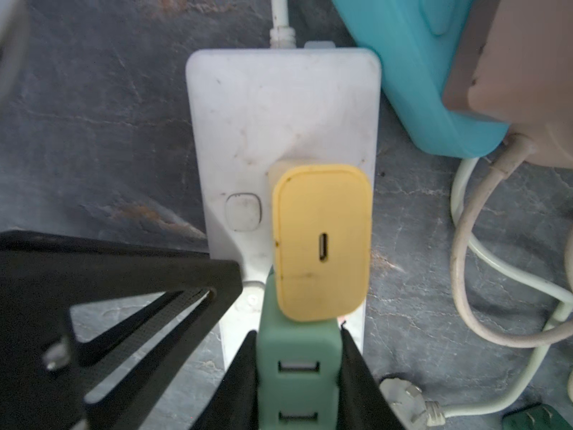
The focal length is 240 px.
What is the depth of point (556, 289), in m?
0.137
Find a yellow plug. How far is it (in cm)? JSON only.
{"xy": [320, 253], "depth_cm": 7.0}
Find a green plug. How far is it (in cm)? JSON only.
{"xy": [297, 357], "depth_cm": 7.3}
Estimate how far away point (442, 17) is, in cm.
8.3
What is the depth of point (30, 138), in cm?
12.0
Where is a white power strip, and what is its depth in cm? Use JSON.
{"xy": [284, 122], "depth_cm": 9.9}
